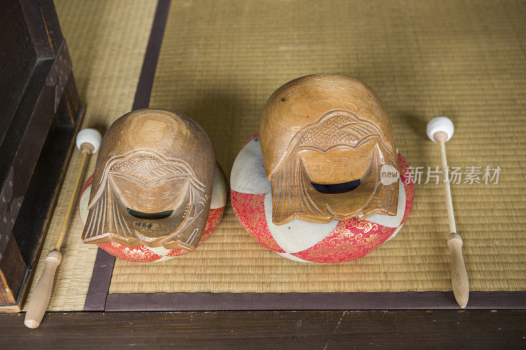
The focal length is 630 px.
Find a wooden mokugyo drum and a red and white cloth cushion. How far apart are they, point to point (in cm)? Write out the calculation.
Wooden mokugyo drum: at (322, 173), depth: about 85.5 cm
Red and white cloth cushion: at (302, 231), depth: about 89.0 cm
Offset in the image plane: about 8.6 cm
Depth offset = 89.0 - 85.5 = 3.5 cm
Distance = sqrt(offset in the image plane^2 + depth offset^2) = sqrt(8.6^2 + 3.5^2) = 9.3 cm
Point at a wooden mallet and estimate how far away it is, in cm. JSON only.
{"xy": [55, 257], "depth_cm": 96.0}
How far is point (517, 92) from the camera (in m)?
1.180
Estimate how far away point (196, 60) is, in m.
1.255
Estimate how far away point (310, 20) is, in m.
1.323
